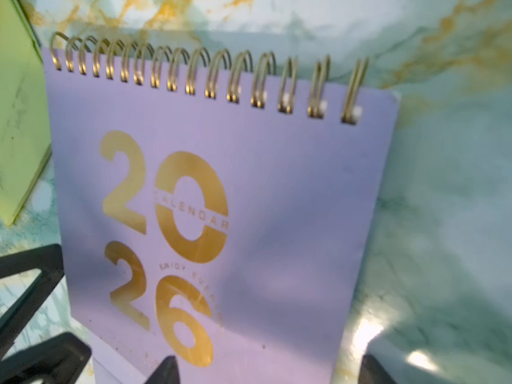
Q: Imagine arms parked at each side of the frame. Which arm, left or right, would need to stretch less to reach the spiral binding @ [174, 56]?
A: left
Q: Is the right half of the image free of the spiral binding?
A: yes
